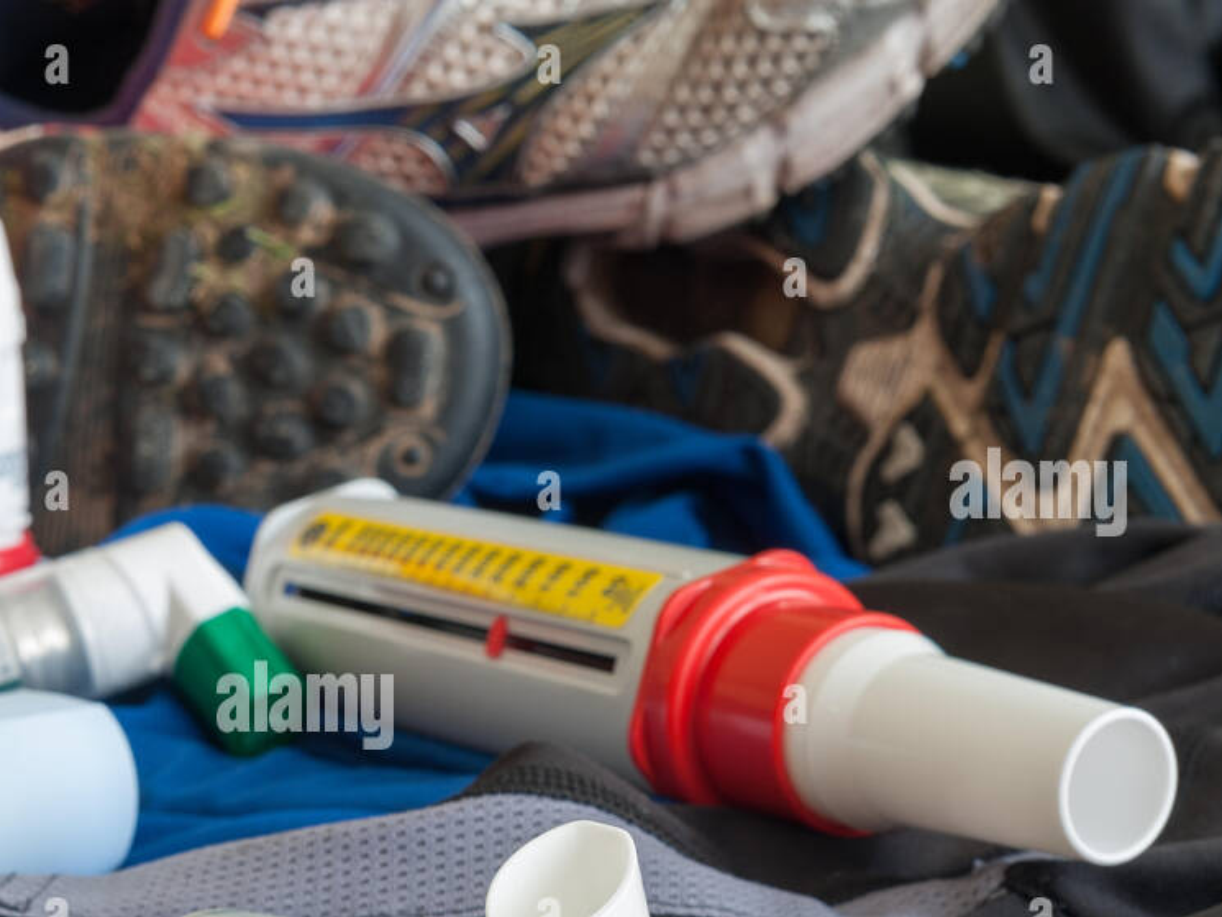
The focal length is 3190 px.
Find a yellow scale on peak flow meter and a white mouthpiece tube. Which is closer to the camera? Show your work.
Yellow scale on peak flow meter: pixel (478, 568), depth ≈ 59.1 cm
White mouthpiece tube: pixel (978, 753), depth ≈ 49.8 cm
Compare the depths: 49.8 < 59.1
Answer: white mouthpiece tube
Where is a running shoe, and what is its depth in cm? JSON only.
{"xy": [135, 320], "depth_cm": 68.8}
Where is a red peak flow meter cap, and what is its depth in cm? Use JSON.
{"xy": [738, 681], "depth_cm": 53.8}
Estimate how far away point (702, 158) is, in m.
0.721
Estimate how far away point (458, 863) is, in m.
0.490
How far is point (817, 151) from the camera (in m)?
0.715
